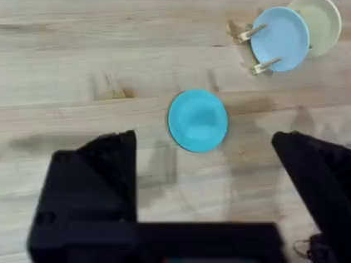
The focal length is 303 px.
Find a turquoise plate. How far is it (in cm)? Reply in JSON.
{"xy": [197, 120], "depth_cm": 32.7}
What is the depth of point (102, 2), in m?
0.33
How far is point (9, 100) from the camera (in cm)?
29.3
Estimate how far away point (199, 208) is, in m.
0.32
